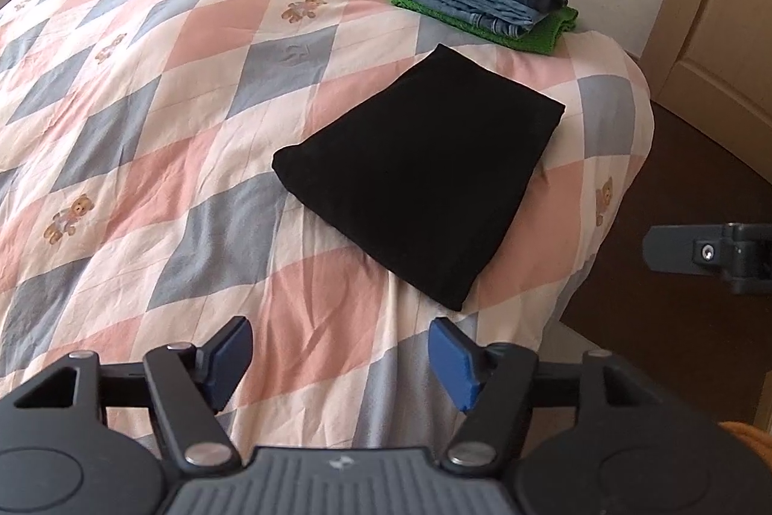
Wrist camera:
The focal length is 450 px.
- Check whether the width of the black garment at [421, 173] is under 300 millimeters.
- yes
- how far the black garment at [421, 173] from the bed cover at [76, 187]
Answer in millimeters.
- Looks like 448 millimeters.
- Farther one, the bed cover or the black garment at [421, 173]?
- Farther: the bed cover
